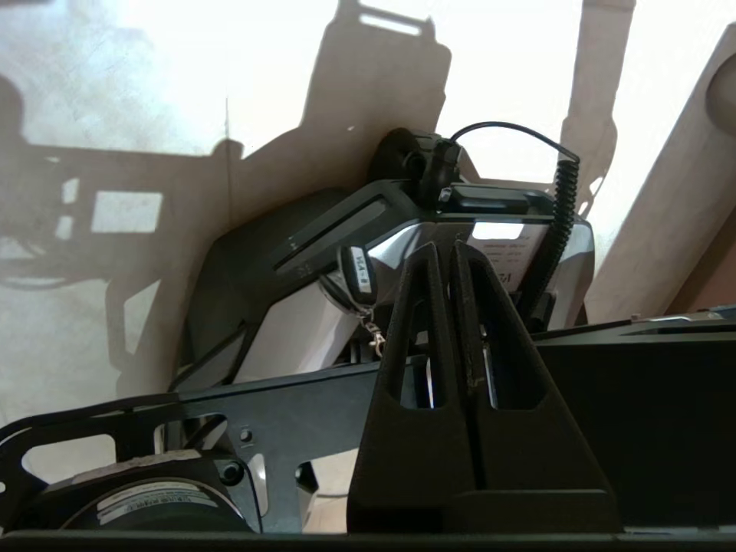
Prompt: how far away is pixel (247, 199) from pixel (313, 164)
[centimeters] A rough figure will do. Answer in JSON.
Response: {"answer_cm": 9}

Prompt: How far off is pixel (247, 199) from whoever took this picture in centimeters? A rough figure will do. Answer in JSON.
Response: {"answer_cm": 64}

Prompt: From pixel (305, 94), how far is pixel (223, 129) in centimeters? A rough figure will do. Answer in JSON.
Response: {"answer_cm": 10}

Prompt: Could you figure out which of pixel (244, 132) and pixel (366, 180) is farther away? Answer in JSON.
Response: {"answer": "pixel (366, 180)"}

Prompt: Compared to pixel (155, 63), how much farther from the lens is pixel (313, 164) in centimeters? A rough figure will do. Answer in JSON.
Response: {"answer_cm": 13}

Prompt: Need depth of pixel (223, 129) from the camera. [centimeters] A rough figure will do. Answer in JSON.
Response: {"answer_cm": 58}

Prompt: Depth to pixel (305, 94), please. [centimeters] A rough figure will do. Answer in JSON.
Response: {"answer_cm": 59}

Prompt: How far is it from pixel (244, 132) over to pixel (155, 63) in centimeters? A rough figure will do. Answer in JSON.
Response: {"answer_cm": 11}

